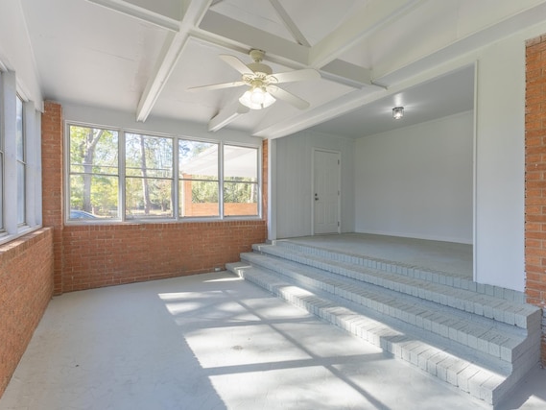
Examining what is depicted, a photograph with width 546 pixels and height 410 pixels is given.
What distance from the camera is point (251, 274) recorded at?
5.20 metres

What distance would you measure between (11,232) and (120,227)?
87.2 inches

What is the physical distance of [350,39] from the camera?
2.70m

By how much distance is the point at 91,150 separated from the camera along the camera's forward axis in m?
4.86

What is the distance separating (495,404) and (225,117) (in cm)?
479

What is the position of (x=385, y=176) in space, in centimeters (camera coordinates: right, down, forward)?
(277, -71, 720)

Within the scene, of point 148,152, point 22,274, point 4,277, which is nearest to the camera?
point 4,277

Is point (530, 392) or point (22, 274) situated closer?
point (530, 392)

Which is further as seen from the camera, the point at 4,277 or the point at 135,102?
the point at 135,102

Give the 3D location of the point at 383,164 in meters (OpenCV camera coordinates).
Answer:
(2.73, -1.00, 7.22)

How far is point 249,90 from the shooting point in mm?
2968

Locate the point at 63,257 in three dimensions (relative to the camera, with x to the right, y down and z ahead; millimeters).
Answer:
(-3351, 846, 4581)

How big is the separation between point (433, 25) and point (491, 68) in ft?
2.34

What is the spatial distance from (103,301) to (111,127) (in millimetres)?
2878

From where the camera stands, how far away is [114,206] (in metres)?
5.06

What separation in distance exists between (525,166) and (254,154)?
192 inches

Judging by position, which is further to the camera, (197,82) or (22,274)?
(197,82)

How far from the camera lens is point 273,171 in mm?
6435

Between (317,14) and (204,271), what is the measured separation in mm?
4747

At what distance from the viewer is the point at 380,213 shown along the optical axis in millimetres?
7359

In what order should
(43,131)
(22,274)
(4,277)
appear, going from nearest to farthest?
(4,277) → (22,274) → (43,131)

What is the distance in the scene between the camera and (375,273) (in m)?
3.88

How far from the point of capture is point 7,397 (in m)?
2.13
